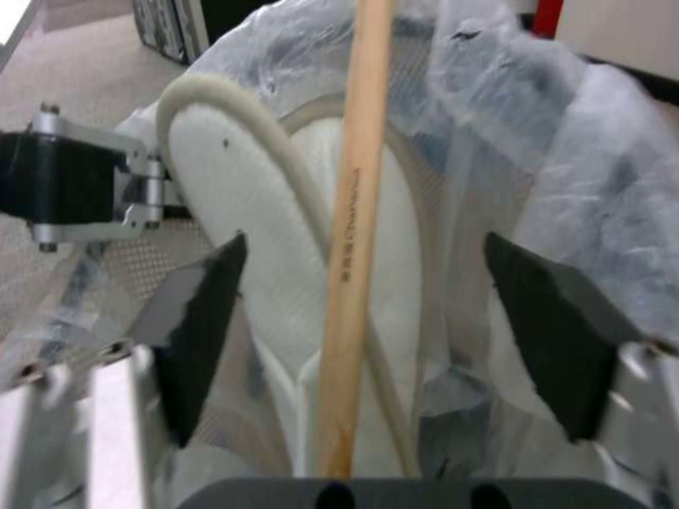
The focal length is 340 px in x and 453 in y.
pixel (657, 82) depth (from camera): 101.2 cm
pixel (613, 27) depth: 106.2 cm
depth of pixel (605, 53): 109.3 cm
distance between pixel (613, 27) and pixel (657, 82): 18.1 cm
